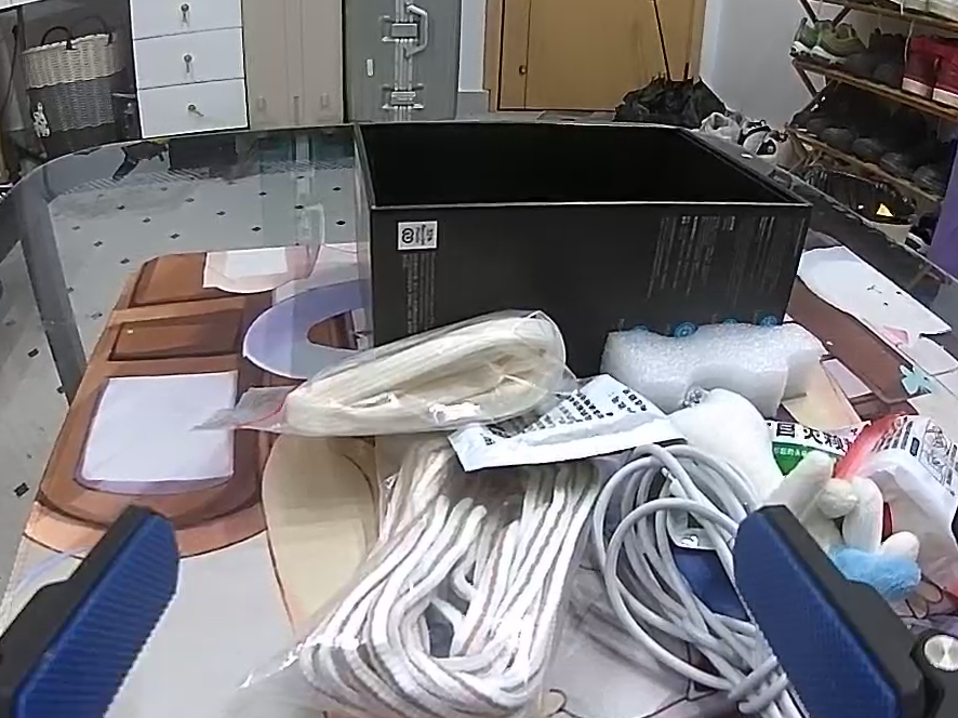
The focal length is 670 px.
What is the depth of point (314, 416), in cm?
18.3
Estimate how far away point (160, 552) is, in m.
0.097
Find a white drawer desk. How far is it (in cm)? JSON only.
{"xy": [138, 11], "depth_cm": 166.0}
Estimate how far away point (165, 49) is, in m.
1.741
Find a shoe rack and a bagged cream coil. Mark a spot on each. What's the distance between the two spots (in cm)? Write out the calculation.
Shoe rack: pixel (895, 32), depth ≈ 141.3 cm
Bagged cream coil: pixel (441, 373), depth ≈ 19.0 cm
Offset across the image ≈ 144.6 cm
Depth offset = 141.3 − 19.0 = 122.3 cm
Total distance = √(offset across the image² + depth offset²) = √(144.6² + 122.3²) = 189.4 cm
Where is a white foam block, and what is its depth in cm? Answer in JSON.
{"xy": [712, 357], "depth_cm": 23.7}
